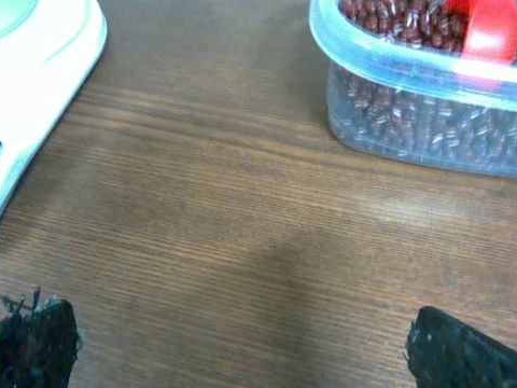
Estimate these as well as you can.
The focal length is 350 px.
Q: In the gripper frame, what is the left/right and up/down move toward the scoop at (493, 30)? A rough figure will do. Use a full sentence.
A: Aiming the tool tip at the scoop at (493, 30) without moving forward requires 11 cm right and 7 cm up.
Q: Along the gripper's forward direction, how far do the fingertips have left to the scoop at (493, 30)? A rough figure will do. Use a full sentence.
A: Moving straight along its axis, the tool tip reaches the level of the scoop at (493, 30) after 11 cm.
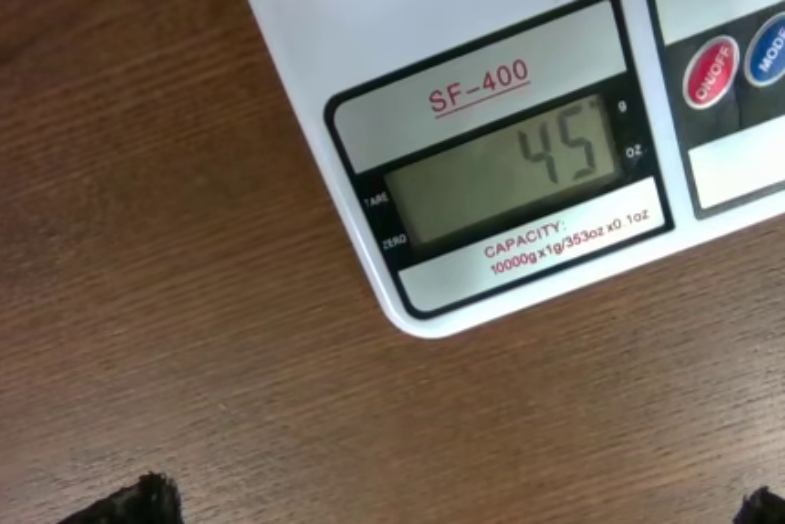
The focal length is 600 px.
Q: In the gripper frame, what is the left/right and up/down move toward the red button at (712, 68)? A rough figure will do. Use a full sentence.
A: Aiming the tool tip at the red button at (712, 68) without moving forward requires 6 cm right and 6 cm up.
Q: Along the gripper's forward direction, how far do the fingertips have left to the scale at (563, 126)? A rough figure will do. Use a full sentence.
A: Moving straight along its axis, the tool tip reaches the level of the scale at (563, 126) after 7 cm.
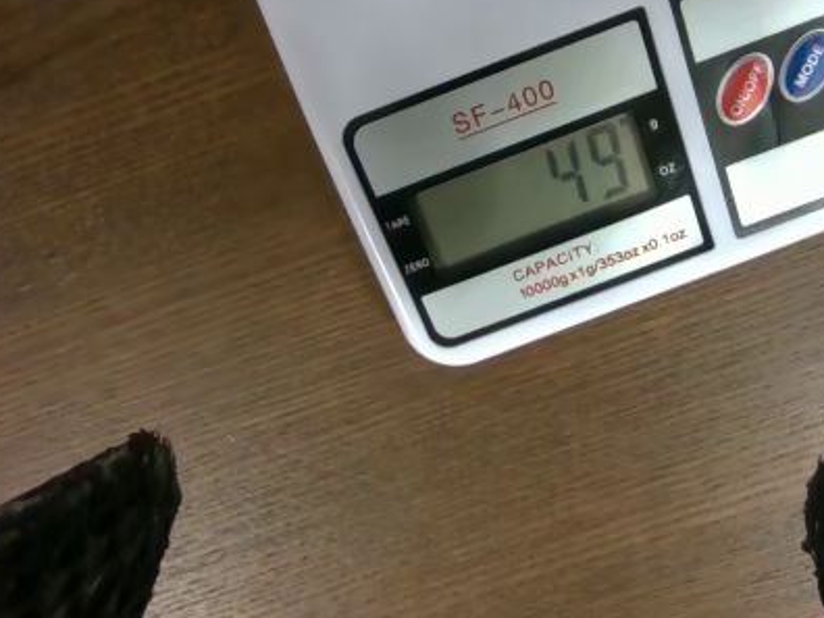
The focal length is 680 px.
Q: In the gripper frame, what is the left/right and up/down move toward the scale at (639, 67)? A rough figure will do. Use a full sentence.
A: Aiming the tool tip at the scale at (639, 67) without moving forward requires 3 cm right and 4 cm up.
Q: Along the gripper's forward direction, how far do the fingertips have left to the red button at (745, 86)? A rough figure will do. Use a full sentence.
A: Moving straight along its axis, the tool tip reaches the level of the red button at (745, 86) after 8 cm.
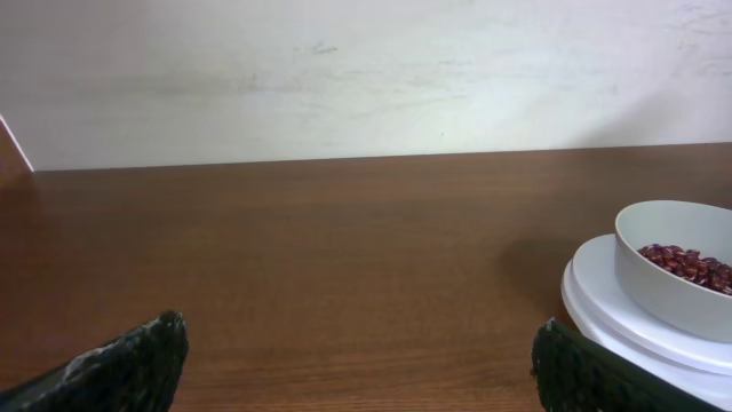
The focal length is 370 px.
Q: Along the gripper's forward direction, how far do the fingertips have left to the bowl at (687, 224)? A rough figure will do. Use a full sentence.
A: Moving straight along its axis, the tool tip reaches the level of the bowl at (687, 224) after 20 cm.
